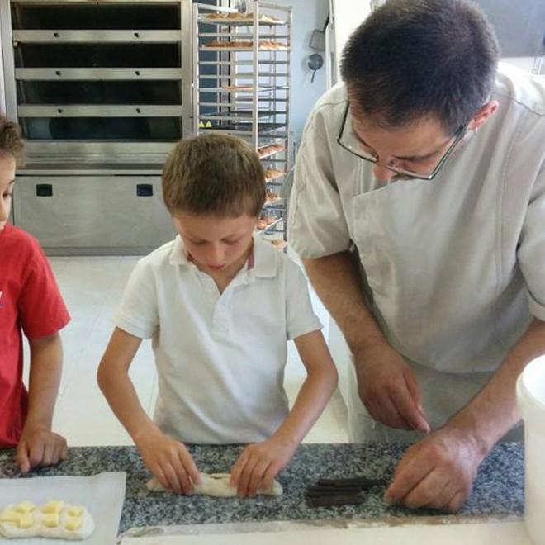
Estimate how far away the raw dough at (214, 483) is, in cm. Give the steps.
Edges: (146, 485), (281, 485)
Physical size ≈ 15.3 cm
Size in pixels = 281 − 146 = 135 px
Focal length ≈ 700 px
Distance = focal length × physical size ÷ size in pixels = 700 × 15.3 ÷ 135 = 79.3 cm
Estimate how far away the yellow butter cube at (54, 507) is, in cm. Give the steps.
Edges: (42, 507), (65, 505)
Physical size ≈ 2.4 cm
Size in pixels = √((65 − 42)² + (507 − 505)²) = 23 px
Distance = focal length × physical size ÷ size in pixels = 700 × 2.4 ÷ 23 = 73.0 cm
